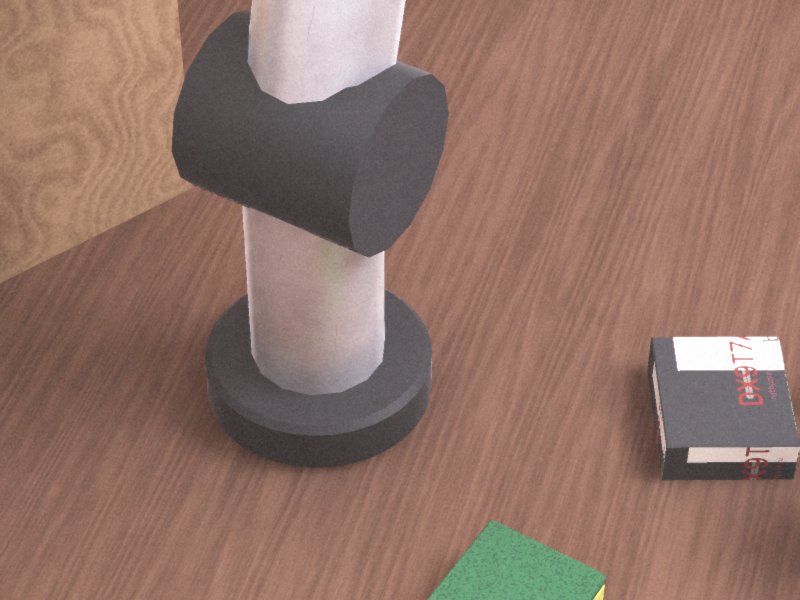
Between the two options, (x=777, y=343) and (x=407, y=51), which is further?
(x=407, y=51)

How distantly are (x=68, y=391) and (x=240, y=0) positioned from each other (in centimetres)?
40.1

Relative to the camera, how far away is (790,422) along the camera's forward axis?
1.19 m

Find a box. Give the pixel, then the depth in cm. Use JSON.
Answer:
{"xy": [722, 409], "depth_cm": 119.8}

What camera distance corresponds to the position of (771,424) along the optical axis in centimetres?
118.9

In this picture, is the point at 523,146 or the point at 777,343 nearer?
the point at 777,343

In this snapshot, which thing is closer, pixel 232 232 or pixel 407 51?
pixel 232 232

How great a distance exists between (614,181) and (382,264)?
272 millimetres

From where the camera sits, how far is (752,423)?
119.0 centimetres

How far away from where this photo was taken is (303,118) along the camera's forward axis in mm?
1060

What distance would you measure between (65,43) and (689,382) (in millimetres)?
415

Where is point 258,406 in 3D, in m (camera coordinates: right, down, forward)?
(-0.080, 0.060, 1.190)

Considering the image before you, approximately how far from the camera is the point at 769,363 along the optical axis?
1224 mm

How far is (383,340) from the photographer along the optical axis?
3.990 ft

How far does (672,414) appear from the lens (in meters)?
1.20

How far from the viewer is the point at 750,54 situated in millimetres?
1486

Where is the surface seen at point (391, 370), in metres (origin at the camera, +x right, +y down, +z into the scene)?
(-0.005, 0.041, 1.211)

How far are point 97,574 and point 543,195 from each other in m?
0.41
